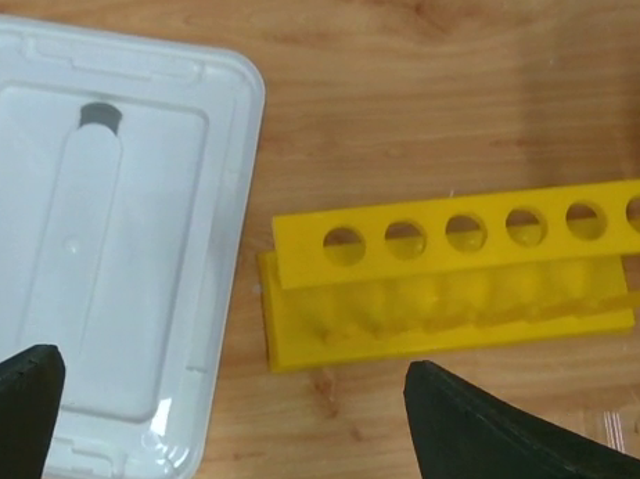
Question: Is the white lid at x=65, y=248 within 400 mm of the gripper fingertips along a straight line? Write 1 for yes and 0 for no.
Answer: 1

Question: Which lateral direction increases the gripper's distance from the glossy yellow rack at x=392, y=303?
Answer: left

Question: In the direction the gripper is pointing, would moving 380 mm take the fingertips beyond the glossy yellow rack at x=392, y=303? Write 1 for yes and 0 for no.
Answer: 1

